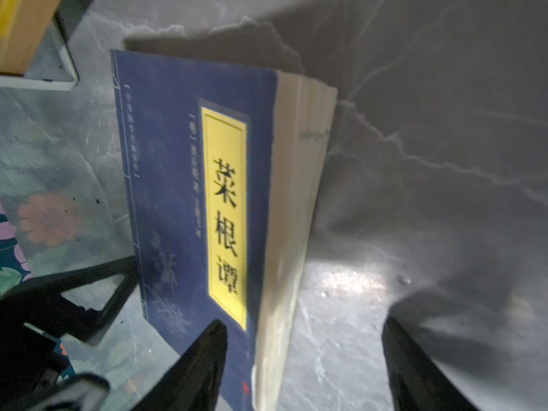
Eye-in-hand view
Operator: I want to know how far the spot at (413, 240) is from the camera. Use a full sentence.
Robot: The camera sees the spot at (413, 240) at a depth of 3.1 in.
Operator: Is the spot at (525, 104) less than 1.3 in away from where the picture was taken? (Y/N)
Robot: N
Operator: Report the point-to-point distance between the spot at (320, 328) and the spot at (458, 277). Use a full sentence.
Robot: A string stretched from the spot at (320, 328) to the spot at (458, 277) would measure 2.6 in.
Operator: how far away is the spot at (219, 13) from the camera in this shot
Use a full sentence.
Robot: The spot at (219, 13) appears at a camera distance of 3.8 in.
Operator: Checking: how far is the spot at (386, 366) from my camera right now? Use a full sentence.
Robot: The photo places the spot at (386, 366) at a depth of 3.7 in.
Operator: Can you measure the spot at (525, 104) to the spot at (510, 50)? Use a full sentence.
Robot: Measured in 3D, the distance from the spot at (525, 104) to the spot at (510, 50) is 0.5 in.
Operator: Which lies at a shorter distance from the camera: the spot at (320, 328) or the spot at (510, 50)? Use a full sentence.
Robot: Depth-wise, of the spot at (320, 328) and the spot at (510, 50), the nearer is the spot at (510, 50).
